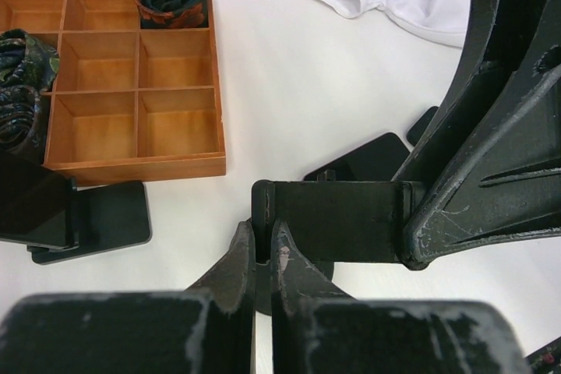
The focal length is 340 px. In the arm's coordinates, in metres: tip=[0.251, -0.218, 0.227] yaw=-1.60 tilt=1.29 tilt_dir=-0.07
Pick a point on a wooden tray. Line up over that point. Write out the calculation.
Wooden tray: at (137, 128)
Where the gripper would land: (243, 288)
Gap right in the image ~ -0.115 m
Gap up in the image ~ 0.153 m
Image right, in the arm's axes = (cos(yaw), sin(yaw)) = (cos(-1.60), sin(-1.60)) = (-0.029, -1.000)
Image up, in the arm's axes = (-sin(yaw), cos(yaw)) = (1.000, -0.029)
Move = gap right * image right + gap up * image up = -0.115 * (-0.029, -1.000) + 0.153 * (1.000, -0.029) = (0.156, 0.111) m
New position = tip + move = (0.251, -0.218) + (0.156, 0.111) = (0.407, -0.107) m
Length of the move = sqrt(0.156**2 + 0.111**2) = 0.191 m
Lined up already (within 0.02 m)? 0.191 >= 0.02, so no
